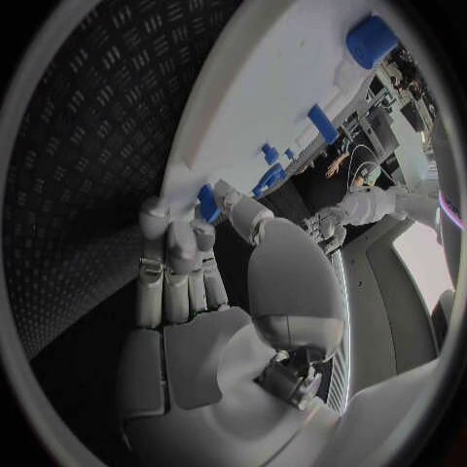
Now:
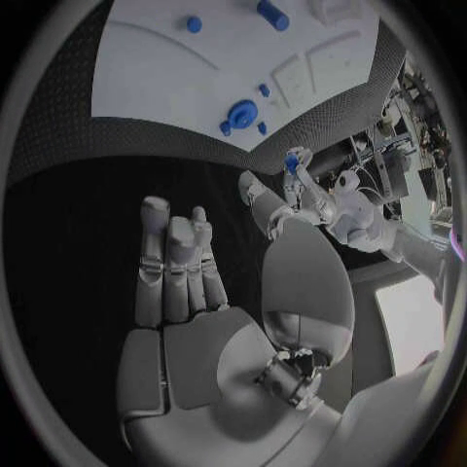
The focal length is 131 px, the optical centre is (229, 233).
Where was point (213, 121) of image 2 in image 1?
[247, 193]
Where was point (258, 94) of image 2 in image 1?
[283, 158]
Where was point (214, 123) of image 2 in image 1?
[247, 193]
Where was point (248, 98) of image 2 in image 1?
[275, 164]
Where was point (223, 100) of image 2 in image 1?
[258, 178]
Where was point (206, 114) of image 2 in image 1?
[243, 193]
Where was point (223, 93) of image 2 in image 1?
[259, 174]
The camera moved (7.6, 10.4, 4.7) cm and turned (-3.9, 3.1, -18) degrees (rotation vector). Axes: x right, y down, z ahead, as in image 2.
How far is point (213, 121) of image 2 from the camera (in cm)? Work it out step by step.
In image 1: (247, 193)
Lens distortion: too large to triangulate
Estimated depth ≈ 22.1 cm
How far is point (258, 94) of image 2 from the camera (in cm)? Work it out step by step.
In image 1: (283, 158)
Lens distortion: too large to triangulate
Estimated depth ≈ 18.5 cm
